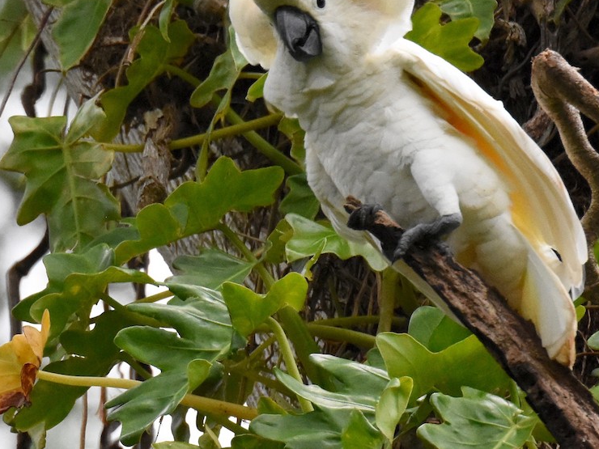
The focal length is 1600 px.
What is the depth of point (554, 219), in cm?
105.7
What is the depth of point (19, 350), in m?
0.995
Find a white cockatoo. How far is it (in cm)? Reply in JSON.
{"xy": [384, 96], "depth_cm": 107.8}
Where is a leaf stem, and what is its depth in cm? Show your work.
Location: (133, 384)
Opposite edges: (39, 372), (257, 413)
Apparent span = √((257 - 39)² + (413 - 372)²) = 222 px
Physical span ≈ 15.0 cm
Distance from the camera = focal length · physical span / apparent span = 1600 · 15.0 / 222 = 108.1 cm
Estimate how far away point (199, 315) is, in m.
1.090
